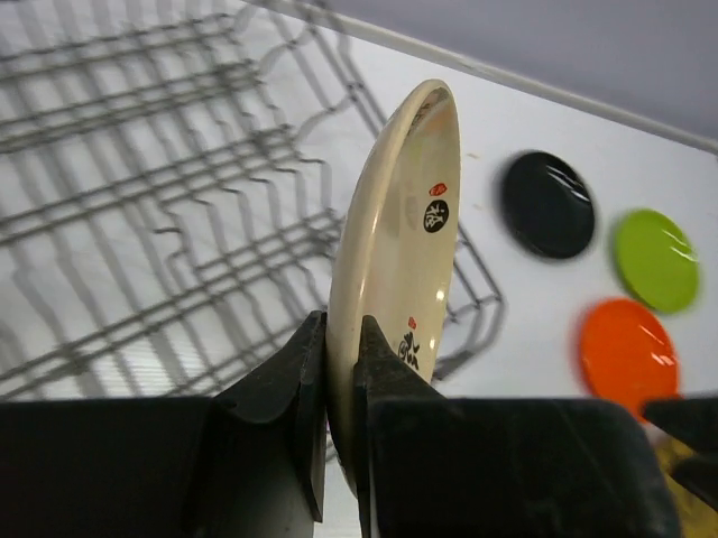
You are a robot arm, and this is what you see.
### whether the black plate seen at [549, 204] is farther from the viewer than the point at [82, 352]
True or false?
True.

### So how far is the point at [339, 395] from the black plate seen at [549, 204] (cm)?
53 centimeters.

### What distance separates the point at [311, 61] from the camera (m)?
0.51 meters.

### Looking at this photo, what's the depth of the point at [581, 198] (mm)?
577 millimeters.

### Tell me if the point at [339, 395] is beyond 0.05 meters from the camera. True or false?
True.

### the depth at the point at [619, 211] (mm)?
612 millimeters.

